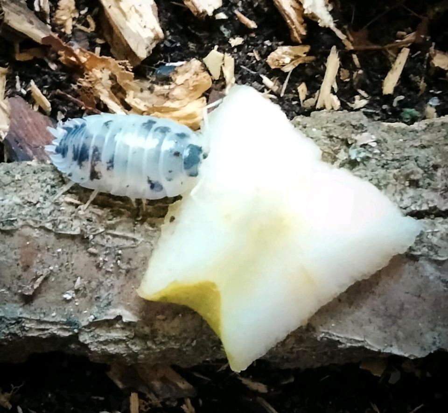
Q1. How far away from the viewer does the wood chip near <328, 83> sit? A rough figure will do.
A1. ~10 cm.

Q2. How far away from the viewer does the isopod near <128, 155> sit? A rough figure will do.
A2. ~9 cm.

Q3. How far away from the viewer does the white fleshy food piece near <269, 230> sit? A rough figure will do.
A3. ~8 cm.

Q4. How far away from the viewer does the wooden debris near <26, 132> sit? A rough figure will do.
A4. ~9 cm.

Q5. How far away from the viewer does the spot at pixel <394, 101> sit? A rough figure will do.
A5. ~10 cm.

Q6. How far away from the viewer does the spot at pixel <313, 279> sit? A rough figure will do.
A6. ~8 cm.

